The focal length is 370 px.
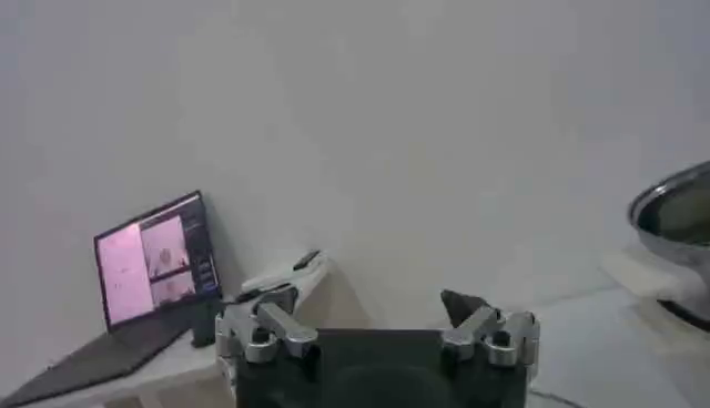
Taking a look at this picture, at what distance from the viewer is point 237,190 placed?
0.795 meters

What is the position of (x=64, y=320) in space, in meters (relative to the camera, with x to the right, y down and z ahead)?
(-0.837, 0.323, 1.045)

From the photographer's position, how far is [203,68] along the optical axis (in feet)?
2.513

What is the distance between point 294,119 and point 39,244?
0.865 meters

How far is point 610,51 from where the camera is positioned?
21.56 inches

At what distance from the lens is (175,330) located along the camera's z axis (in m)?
0.659

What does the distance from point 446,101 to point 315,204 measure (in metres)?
0.318

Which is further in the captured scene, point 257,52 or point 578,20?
point 257,52

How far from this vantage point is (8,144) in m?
0.982

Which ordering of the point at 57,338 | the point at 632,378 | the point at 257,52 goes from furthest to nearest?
the point at 57,338 > the point at 257,52 > the point at 632,378

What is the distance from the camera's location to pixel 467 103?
24.56 inches

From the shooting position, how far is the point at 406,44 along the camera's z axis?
2.080 ft

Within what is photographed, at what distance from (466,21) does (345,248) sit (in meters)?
0.463

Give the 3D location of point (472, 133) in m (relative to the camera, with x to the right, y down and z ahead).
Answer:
(0.200, -0.130, 0.632)

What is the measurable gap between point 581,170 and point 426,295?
350 millimetres

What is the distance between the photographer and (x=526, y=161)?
616mm

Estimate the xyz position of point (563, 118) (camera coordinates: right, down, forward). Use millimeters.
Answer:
(333, -146, 586)

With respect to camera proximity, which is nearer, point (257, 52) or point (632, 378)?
point (632, 378)

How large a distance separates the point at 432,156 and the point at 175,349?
1.766 feet

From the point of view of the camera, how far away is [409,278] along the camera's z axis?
2.362ft

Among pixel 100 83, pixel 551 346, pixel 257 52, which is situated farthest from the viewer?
pixel 100 83

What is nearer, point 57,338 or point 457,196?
point 457,196

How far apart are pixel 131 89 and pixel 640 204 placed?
3.180ft
